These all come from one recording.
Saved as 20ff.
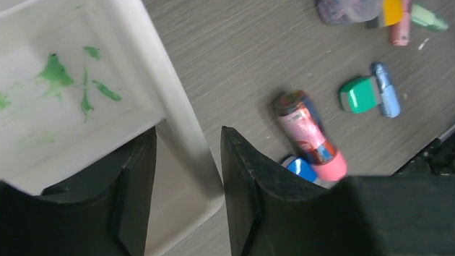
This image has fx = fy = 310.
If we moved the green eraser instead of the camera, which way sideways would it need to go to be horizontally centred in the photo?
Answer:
left
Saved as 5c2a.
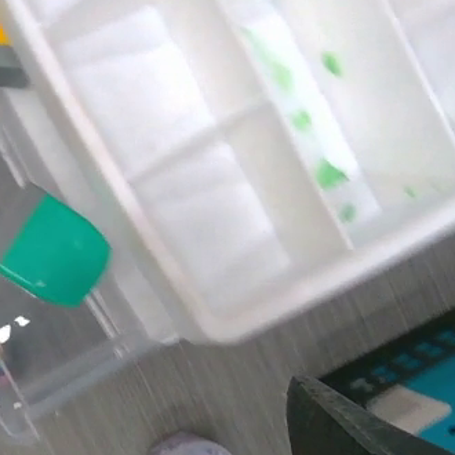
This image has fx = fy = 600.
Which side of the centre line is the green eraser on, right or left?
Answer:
left
